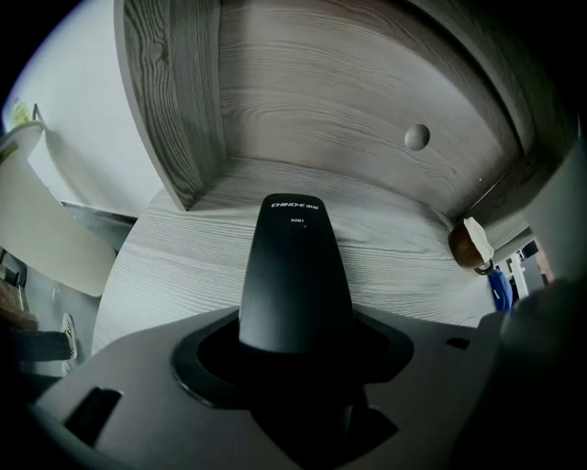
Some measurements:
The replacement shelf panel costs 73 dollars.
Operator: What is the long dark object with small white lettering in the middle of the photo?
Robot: It is a black device with a smooth, tapered casing, which looks like part of the gripper.
Operator: Quick one: the spot at pixel column 255, row 120 nearer the lens than the spot at pixel column 354, row 185? Yes or no?
Robot: Yes
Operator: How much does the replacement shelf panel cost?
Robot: 73 dollars
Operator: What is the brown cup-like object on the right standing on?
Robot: A light wood-grain surface
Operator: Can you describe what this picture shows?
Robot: A wide-angle view from a gripper shows a black device in front of a grey wood-grain desk or shelf, with a brown cup-like object to the right and part of a person's leg and shoe at the lower left.
Operator: depth from camera for the spot at pixel column 371, row 284
Measure in m.
Robot: 0.131 m
Operator: What's the camera-distance offset of the spot at pixel column 218, row 281 beyond the spot at column 296, row 275 in m?
Robot: 0.022 m
